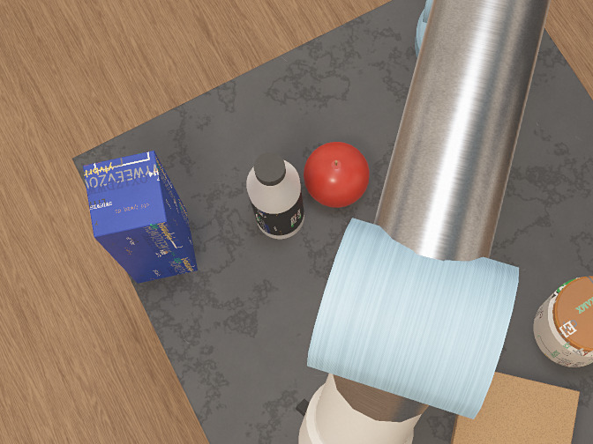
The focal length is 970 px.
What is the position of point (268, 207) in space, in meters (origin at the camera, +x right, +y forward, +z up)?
(-0.028, 0.968, 0.015)

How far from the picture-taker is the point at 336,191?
1033 mm

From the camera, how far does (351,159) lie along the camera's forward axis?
1036mm

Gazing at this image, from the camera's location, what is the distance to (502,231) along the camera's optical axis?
1.071m

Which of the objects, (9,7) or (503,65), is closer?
(503,65)

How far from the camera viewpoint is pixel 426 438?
3.324 ft

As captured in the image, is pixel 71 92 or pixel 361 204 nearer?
pixel 361 204

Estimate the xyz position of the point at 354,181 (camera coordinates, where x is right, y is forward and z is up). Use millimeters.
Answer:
(61, 1034, 43)

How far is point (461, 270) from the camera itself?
0.543 meters

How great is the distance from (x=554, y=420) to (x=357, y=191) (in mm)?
311

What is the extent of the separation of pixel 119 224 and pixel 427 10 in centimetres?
38.3

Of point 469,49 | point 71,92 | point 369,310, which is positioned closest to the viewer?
point 369,310

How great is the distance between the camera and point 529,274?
1056mm

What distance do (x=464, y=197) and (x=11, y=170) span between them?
5.182ft

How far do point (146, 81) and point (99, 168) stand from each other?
115.2 centimetres

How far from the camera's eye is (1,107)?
2.020 meters

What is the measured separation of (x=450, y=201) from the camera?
554mm

